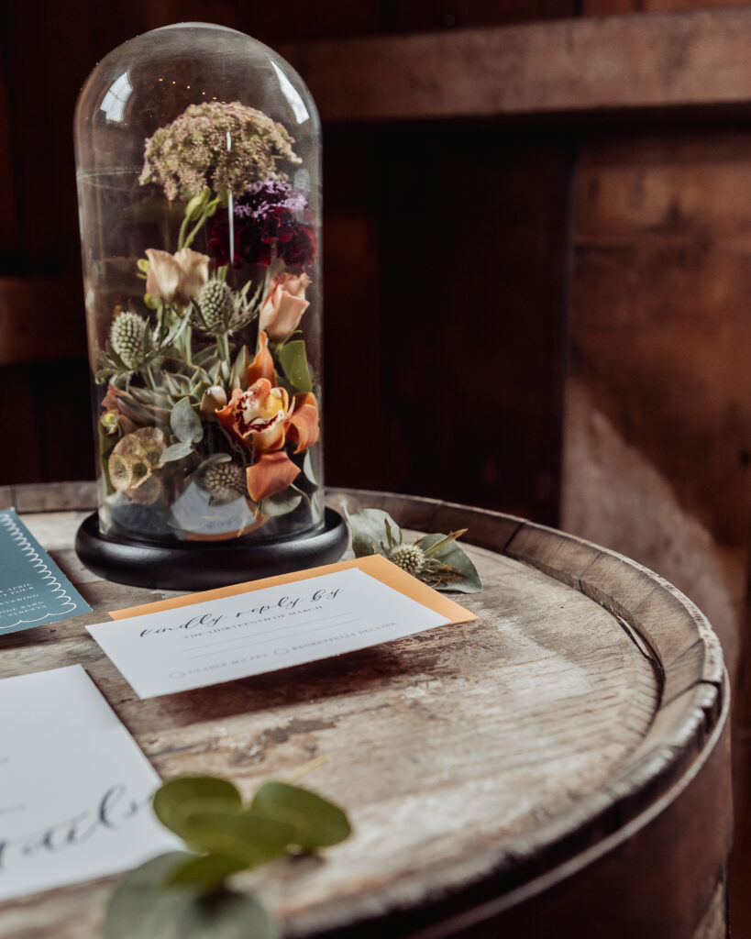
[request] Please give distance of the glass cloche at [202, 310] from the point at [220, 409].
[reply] 1.9 inches.
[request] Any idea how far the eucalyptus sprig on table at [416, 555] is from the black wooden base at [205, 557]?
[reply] 4.1 inches.
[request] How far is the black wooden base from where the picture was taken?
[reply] 20.7 inches.
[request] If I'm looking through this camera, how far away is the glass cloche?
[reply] 20.4 inches.
